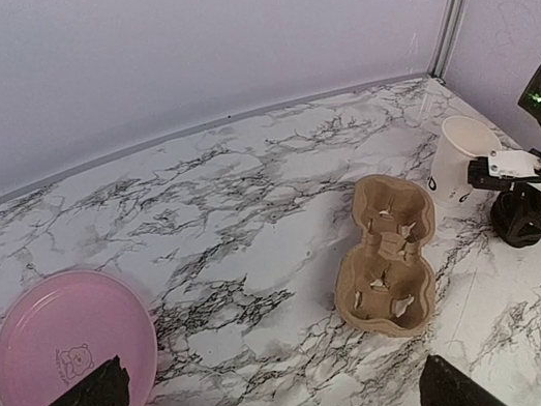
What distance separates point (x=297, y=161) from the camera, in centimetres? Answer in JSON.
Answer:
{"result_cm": 51.7}
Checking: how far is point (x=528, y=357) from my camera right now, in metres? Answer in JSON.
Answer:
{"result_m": 0.307}
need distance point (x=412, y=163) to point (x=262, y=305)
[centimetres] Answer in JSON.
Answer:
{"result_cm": 32.9}
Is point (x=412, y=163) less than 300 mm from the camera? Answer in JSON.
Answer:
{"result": false}
